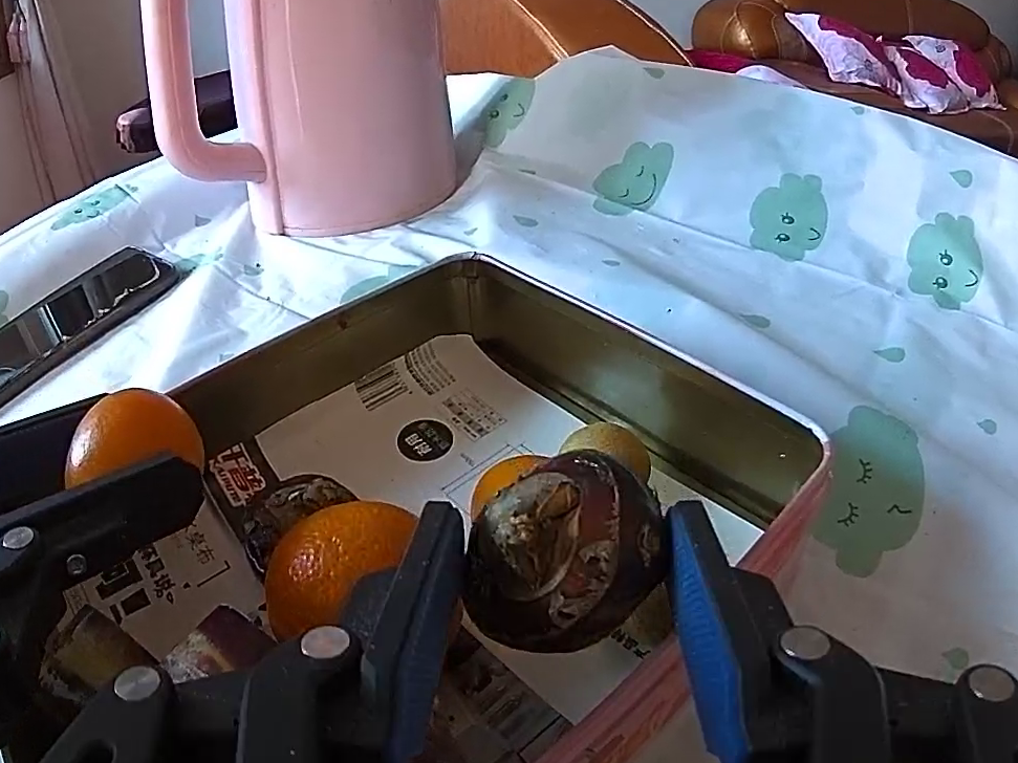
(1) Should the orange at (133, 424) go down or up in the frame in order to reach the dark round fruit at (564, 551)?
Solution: Down.
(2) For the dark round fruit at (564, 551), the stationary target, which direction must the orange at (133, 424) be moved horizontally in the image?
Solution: Right.
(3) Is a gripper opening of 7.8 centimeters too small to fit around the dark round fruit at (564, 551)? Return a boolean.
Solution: False
